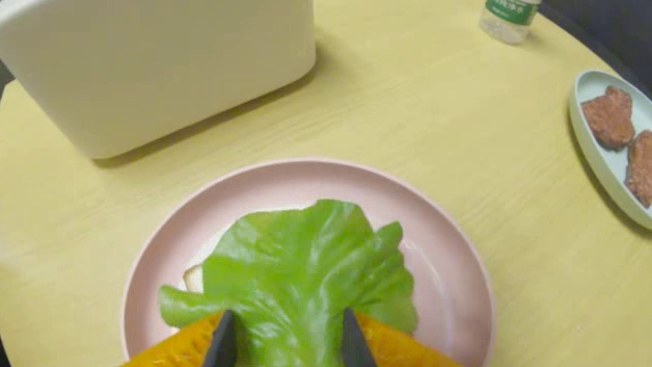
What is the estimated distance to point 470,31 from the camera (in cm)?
34.3

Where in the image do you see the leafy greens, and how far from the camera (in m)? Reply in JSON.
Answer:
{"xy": [295, 288], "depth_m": 0.144}

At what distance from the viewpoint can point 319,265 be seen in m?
0.15

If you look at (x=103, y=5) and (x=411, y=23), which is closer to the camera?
(x=103, y=5)

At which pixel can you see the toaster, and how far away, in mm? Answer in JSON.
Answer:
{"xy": [165, 38], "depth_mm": 164}

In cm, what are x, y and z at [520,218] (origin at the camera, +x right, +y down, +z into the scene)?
(14.6, 2.9, 22.4)

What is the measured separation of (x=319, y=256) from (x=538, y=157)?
219 millimetres

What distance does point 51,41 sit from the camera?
12.3 centimetres

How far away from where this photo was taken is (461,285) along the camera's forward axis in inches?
7.00

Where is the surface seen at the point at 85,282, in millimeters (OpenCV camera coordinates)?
(-164, 78, 182)

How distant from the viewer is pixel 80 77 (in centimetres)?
15.4

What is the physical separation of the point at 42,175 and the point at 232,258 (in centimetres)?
22.2

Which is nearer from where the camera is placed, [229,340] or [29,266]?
[229,340]

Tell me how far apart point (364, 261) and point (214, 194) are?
0.10 meters

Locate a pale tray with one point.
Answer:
[582,92]

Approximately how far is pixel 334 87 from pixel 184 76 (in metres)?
0.13

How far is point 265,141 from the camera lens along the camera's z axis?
0.829ft

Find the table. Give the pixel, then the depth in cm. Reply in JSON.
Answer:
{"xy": [435, 101], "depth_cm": 28.2}

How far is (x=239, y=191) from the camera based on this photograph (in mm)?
197

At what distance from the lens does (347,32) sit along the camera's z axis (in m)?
0.33

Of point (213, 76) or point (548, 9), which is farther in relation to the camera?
point (548, 9)

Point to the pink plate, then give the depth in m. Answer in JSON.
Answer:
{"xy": [456, 267], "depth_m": 0.182}
